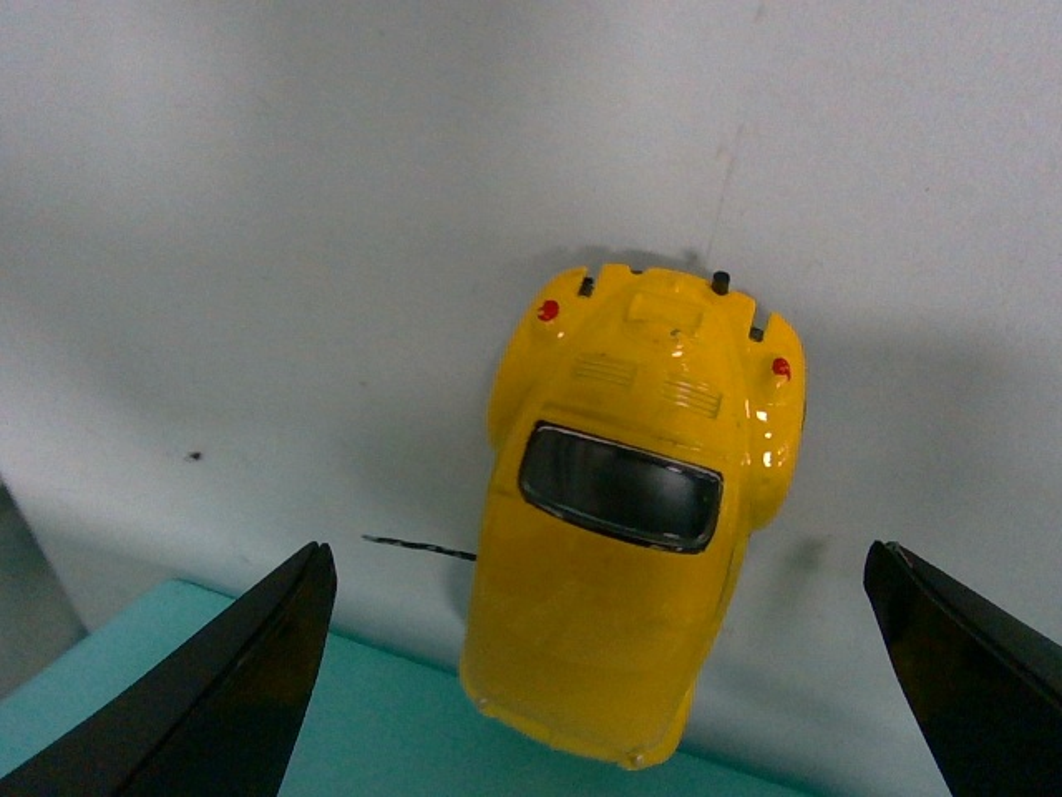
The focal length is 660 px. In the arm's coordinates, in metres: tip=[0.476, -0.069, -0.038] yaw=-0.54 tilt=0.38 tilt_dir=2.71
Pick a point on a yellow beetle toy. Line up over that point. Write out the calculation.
Yellow beetle toy: at (629, 550)
Where the gripper would land: (588, 547)
Offset right in the picture: about 0.008 m
Offset up in the picture: about 0.010 m
Picture right, in the arm's axes = (cos(yaw), sin(yaw)) = (cos(-0.54), sin(-0.54)) = (0.858, -0.514)
Picture up, in the arm's axes = (-sin(yaw), cos(yaw)) = (0.514, 0.858)
Move = offset right * picture right + offset up * picture up = 0.008 * (0.858, -0.514) + 0.010 * (0.514, 0.858) = (0.012, 0.004) m
New position = tip + move = (0.476, -0.069) + (0.012, 0.004) = (0.488, -0.065) m
Length of the move = sqrt(0.012^2 + 0.004^2) = 0.013 m
Lined up already (within 0.02 m)? 0.013 < 0.02, so yes
